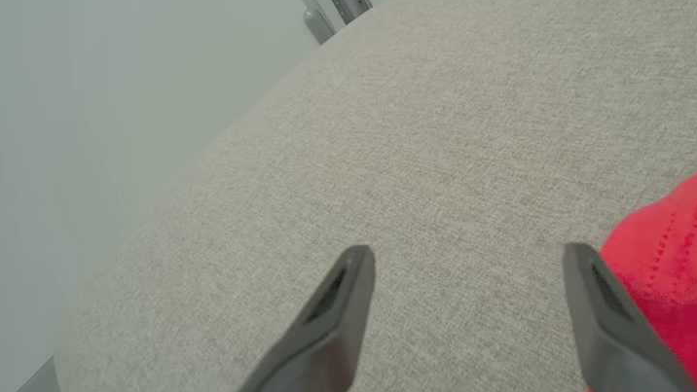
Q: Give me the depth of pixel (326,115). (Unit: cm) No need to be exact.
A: 38 centimetres.
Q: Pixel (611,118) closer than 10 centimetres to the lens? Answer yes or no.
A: No.
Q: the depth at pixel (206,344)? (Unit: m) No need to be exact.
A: 0.28 metres.
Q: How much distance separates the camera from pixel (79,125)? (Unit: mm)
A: 945 millimetres.
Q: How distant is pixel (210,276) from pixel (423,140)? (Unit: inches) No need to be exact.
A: 6 inches.
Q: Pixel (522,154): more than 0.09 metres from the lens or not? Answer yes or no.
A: Yes.
